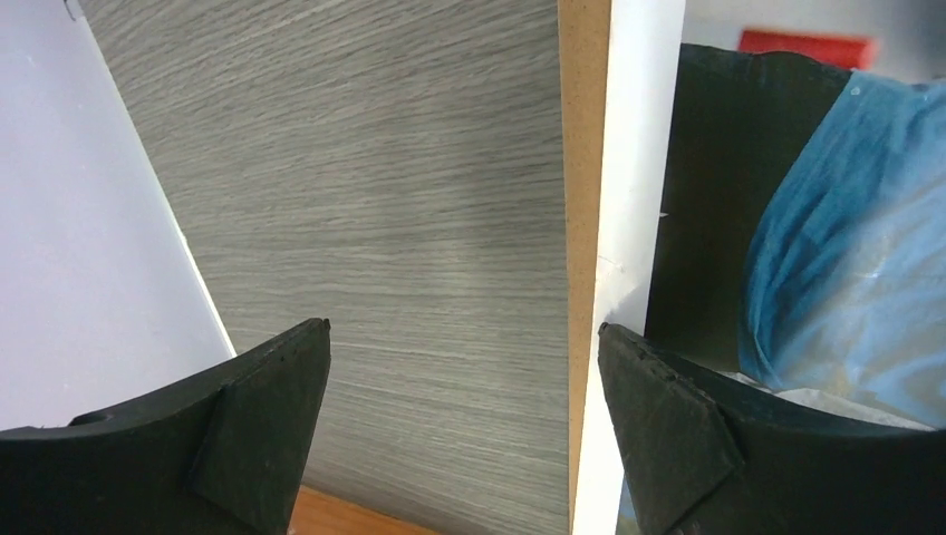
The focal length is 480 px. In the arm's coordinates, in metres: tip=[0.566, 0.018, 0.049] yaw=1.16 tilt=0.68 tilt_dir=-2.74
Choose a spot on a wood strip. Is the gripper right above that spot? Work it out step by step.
Wood strip: pixel (586, 183)
Where the gripper would land: (503, 294)
Gap right in the picture ≈ 0.028 m
Gap up in the picture ≈ 0.045 m
Picture right, in the arm's axes = (cos(yaw), sin(yaw)) = (cos(1.16), sin(1.16)) = (0.399, 0.917)
Picture up, in the arm's axes = (-sin(yaw), cos(yaw)) = (-0.917, 0.399)
Move = gap right × picture right + gap up × picture up = 0.028 × (0.399, 0.917) + 0.045 × (-0.917, 0.399) = (-0.030, 0.044) m
New position = tip + move = (0.566, 0.018) + (-0.030, 0.044) = (0.536, 0.062) m
Distance to move = √((-0.030)² + 0.044²) = 0.053 m
Lined up (within 0.02 m)? 0.053 ≥ 0.02, so no
